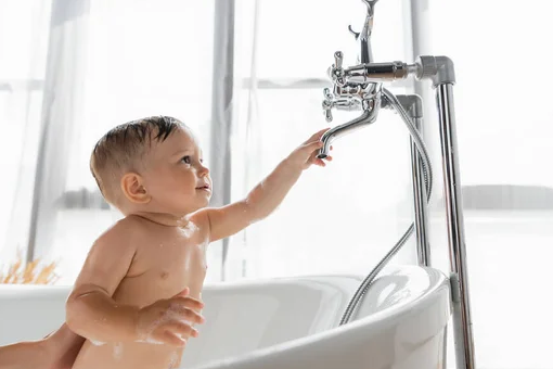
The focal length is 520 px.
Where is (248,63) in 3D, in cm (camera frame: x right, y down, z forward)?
(-10, -42, 177)

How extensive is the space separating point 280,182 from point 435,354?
533mm

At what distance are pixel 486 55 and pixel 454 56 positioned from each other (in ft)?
0.34

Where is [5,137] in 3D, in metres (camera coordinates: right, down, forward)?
(-0.96, -0.17, 1.84)

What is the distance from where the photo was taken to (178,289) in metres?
0.84

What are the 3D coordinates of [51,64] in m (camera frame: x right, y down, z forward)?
(-0.79, -0.42, 1.82)

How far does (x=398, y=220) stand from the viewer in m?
1.66

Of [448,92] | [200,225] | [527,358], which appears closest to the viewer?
[448,92]

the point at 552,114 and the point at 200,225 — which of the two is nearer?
the point at 200,225

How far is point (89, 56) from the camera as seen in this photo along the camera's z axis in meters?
1.82

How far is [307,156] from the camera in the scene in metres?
1.02

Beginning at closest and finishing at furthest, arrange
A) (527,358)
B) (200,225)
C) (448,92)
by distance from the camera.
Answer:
(448,92), (200,225), (527,358)

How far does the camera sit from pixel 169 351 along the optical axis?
0.82 meters

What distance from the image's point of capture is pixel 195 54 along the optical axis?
5.93 feet

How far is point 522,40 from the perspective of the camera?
1.72 m

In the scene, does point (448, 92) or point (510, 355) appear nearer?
point (448, 92)

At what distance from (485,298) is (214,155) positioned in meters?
0.98

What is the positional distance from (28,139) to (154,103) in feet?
1.49

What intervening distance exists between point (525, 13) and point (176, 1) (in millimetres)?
1212

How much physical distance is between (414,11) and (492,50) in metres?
0.29

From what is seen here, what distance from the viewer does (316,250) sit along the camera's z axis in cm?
168

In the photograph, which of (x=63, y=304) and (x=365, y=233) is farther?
(x=365, y=233)

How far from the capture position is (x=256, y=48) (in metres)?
1.76
